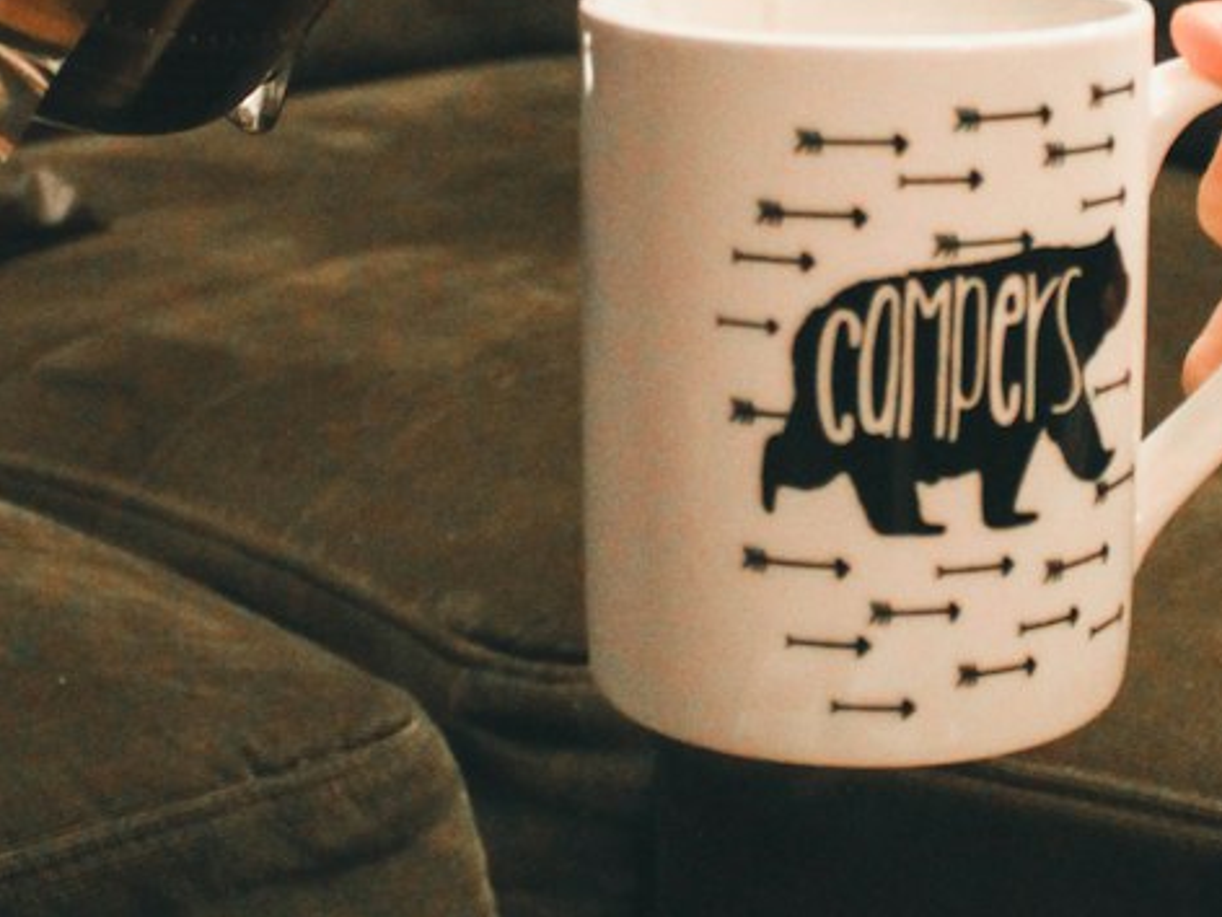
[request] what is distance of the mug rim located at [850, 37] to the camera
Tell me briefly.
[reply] About 78.0 cm from the camera.
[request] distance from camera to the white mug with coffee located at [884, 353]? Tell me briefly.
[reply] 75.9 cm.
